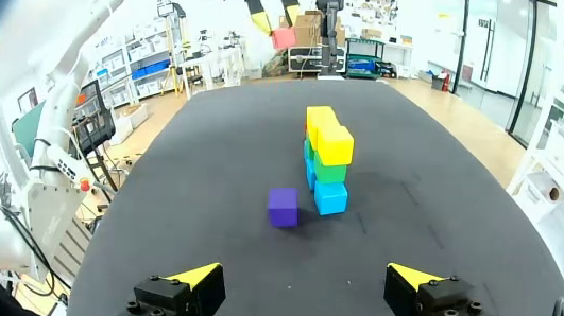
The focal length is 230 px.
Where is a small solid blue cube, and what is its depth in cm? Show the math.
Position in the image: (330, 195)
Endpoints: (331, 183), (331, 213)
Apparent size = 213 - 183 = 30 px
Physical size: about 3.4 cm
Distance = focal length * physical size / apparent size = 230 * 3.4 / 30 = 26.1 cm
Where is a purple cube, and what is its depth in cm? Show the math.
Position in the image: (283, 198)
Endpoints: (283, 188), (283, 226)
Apparent size = 226 - 188 = 38 px
Physical size: about 4.1 cm
Distance = focal length * physical size / apparent size = 230 * 4.1 / 38 = 24.8 cm
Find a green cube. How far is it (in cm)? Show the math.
Position in the image: (325, 174)
Endpoints: (314, 167), (346, 167)
Apparent size = 346 - 314 = 32 px
Physical size: about 3.4 cm
Distance = focal length * physical size / apparent size = 230 * 3.4 / 32 = 24.4 cm
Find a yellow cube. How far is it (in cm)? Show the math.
Position in the image: (335, 140)
Endpoints: (318, 145), (353, 145)
Apparent size = 353 - 318 = 35 px
Physical size: about 3.5 cm
Distance = focal length * physical size / apparent size = 230 * 3.5 / 35 = 23.0 cm
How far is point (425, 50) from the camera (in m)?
3.91
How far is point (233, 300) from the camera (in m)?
0.18
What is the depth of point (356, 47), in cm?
367.2
